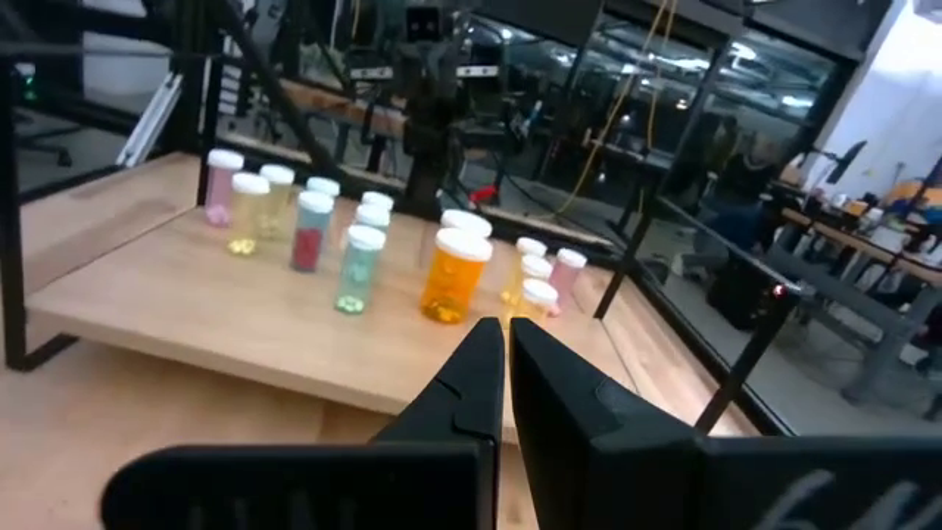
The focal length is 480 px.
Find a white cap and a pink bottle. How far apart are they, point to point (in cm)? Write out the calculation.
White cap: pixel (462, 220), depth ≈ 44.7 cm
Pink bottle: pixel (224, 161), depth ≈ 39.9 cm
Offset across the image ≈ 20.4 cm
Depth offset = 44.7 - 39.9 = 4.8 cm
Distance = √(offset across the image² + depth offset²) = √(20.4² + 4.8²) = 21.0 cm
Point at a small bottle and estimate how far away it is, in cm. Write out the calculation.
Location: (315, 205)
Edge pixels: (299, 270), (318, 193)
Apparent size = √((318 - 299)² + (270 - 193)²) = 79 px
True size ≈ 6.7 cm
Depth = focal length · true size / apparent size = 480 · 6.7 / 79 = 40.7 cm
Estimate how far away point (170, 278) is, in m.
0.33
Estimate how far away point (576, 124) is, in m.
3.95
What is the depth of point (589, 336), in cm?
47.9
